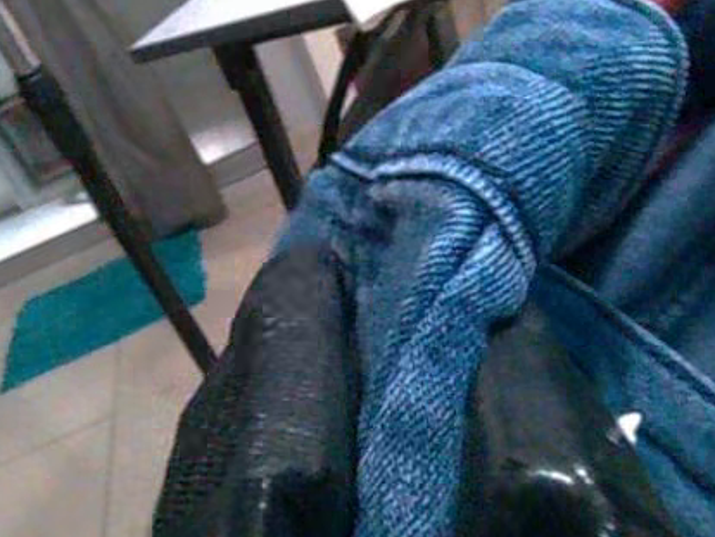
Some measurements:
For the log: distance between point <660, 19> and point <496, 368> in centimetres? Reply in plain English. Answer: Around 4.8 cm.
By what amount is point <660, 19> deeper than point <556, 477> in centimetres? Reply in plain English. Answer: 2.6 cm.
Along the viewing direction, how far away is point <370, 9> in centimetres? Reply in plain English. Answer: Approximately 51.3 cm.
